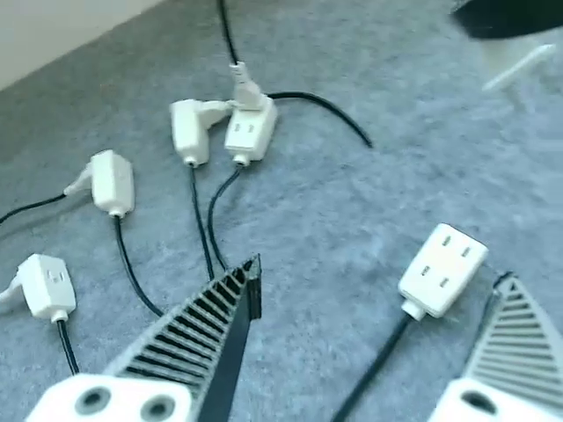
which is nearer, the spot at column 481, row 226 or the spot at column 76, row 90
The spot at column 481, row 226
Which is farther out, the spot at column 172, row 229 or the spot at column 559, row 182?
The spot at column 172, row 229
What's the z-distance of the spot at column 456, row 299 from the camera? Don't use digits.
Twenty-three centimetres
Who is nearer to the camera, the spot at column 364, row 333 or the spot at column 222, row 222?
The spot at column 364, row 333
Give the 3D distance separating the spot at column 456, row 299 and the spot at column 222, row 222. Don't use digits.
Sixteen centimetres
